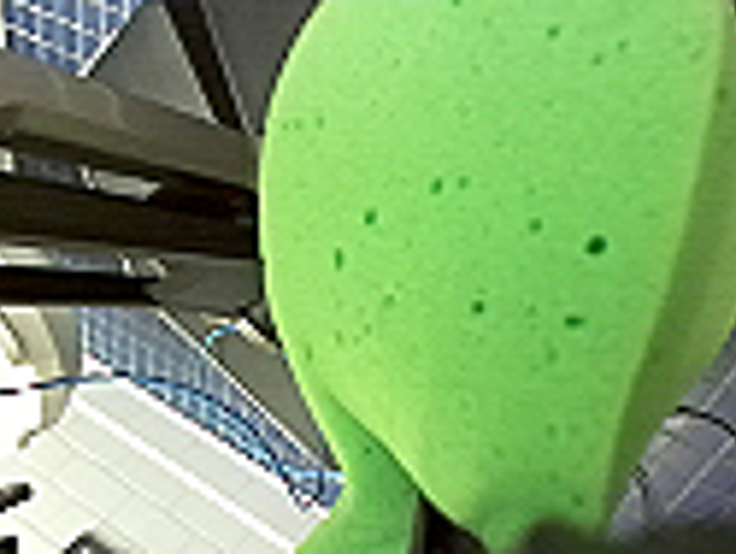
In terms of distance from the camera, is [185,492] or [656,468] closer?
[656,468]

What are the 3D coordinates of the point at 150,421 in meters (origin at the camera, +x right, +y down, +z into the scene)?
(-0.512, 0.341, 1.225)

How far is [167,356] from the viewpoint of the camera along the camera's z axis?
115.6cm

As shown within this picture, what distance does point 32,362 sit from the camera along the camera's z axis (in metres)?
0.600

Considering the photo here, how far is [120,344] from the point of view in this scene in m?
1.212

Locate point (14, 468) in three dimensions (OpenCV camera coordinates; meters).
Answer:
(-0.713, 0.387, 1.055)

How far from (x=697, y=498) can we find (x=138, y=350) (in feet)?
3.679

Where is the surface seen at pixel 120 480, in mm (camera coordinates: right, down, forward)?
(-515, 424, 1083)

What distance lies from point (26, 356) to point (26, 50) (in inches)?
27.09

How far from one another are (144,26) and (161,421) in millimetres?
964

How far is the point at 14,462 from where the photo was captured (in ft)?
3.494

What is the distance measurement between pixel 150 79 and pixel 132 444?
0.905m

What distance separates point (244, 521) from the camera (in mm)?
1087

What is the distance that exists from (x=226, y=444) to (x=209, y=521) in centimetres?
18.5

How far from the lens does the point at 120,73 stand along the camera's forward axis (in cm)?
55.2

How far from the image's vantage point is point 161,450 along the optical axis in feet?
3.819

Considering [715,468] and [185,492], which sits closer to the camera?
[715,468]

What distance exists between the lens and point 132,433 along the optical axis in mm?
1186

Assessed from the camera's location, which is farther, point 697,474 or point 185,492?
point 185,492

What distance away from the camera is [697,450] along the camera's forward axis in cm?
71.1

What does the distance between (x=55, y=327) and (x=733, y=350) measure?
0.832 metres
